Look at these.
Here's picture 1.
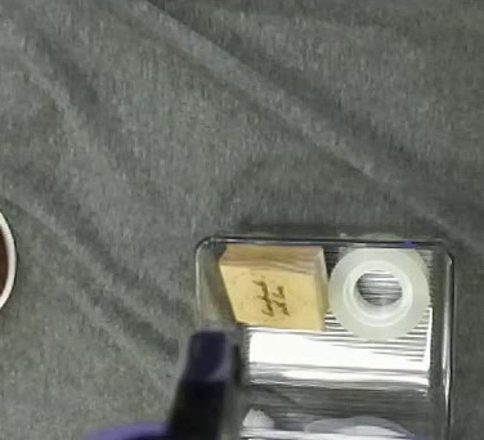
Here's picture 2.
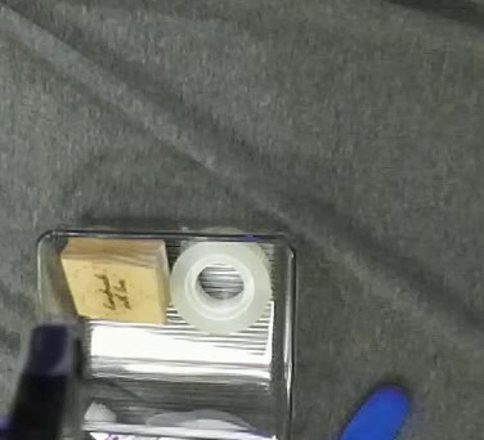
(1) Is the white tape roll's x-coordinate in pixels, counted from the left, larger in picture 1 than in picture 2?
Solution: Yes
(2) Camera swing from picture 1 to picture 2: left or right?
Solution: Right
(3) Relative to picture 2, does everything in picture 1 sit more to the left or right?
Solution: Right
